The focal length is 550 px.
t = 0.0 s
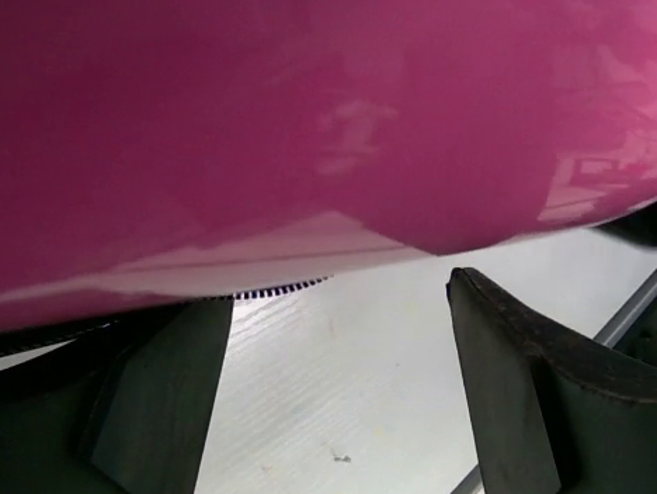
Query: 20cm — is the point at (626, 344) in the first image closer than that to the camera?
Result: no
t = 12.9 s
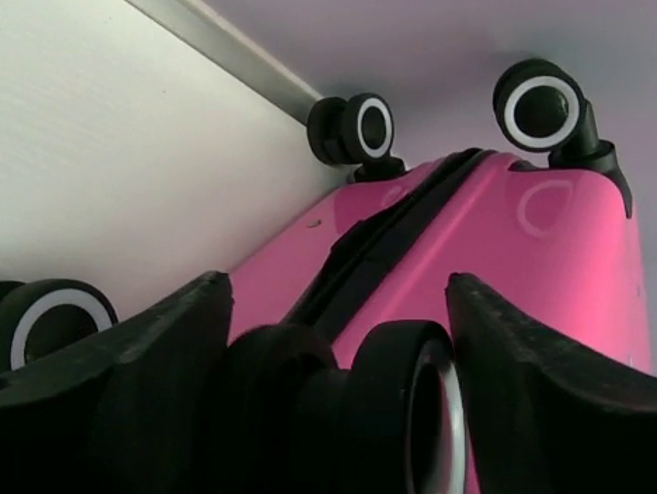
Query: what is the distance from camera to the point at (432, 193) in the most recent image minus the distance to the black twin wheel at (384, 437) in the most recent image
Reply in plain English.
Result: Along the optical axis, the point at (432, 193) in the most recent image is offset behind the black twin wheel at (384, 437) in the most recent image by 21.7cm.
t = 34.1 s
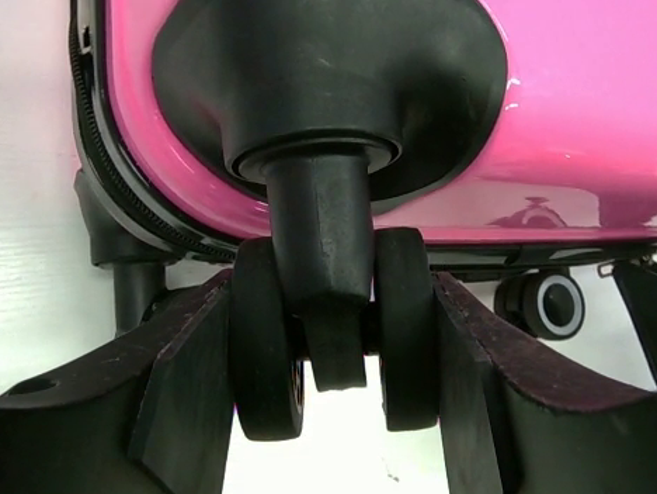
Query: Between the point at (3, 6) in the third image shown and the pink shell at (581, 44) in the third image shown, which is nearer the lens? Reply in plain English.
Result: Comparing how far the pink shell at (581, 44) in the third image shown and the point at (3, 6) in the third image shown are from the camera, the nearer is the pink shell at (581, 44) in the third image shown.
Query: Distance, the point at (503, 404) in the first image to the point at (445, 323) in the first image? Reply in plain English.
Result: The 3D distance between the point at (503, 404) in the first image and the point at (445, 323) in the first image comes to 23.5cm.
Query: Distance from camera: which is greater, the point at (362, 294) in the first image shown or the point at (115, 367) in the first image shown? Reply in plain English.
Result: For the point at (362, 294) in the first image shown versus the point at (115, 367) in the first image shown, the deeper object is the point at (362, 294) in the first image shown.
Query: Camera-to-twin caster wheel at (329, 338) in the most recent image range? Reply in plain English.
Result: Seen from the camera, the twin caster wheel at (329, 338) in the most recent image lies at a depth of 12.6cm.
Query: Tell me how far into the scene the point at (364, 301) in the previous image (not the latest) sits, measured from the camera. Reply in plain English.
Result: The depth at the point at (364, 301) in the previous image (not the latest) is 23.7cm.
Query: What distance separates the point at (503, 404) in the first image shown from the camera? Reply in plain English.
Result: The camera is separated from the point at (503, 404) in the first image shown by 9.7cm.
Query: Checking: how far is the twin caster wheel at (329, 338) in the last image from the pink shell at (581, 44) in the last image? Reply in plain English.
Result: distance from the twin caster wheel at (329, 338) in the last image to the pink shell at (581, 44) in the last image is roughly 12.3cm
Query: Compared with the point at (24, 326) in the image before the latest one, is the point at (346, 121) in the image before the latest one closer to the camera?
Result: no
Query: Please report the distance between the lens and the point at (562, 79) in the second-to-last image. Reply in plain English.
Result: The photo places the point at (562, 79) in the second-to-last image at a depth of 32.5cm.
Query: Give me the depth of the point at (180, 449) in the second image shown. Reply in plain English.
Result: From where the picture was taken, the point at (180, 449) in the second image shown is about 10.7cm away.
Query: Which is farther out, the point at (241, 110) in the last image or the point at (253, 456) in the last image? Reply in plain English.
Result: Of the two, the point at (241, 110) in the last image and the point at (253, 456) in the last image, the farther is the point at (253, 456) in the last image.
